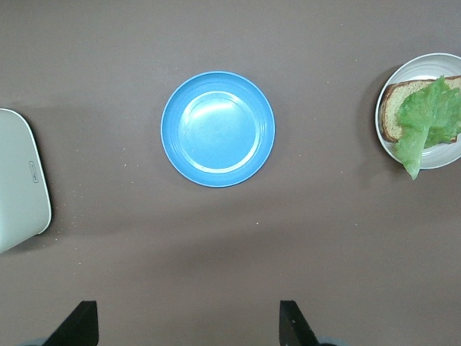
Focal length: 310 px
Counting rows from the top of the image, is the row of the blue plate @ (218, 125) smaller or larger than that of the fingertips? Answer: The row number is smaller for the blue plate @ (218, 125).
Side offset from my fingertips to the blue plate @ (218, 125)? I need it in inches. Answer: Probably 1.0 inches to the right.
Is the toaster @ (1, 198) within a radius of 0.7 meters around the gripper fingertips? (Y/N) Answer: Y.
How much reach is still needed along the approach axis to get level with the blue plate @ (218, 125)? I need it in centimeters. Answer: Roughly 40.2 centimeters ahead of the tips.
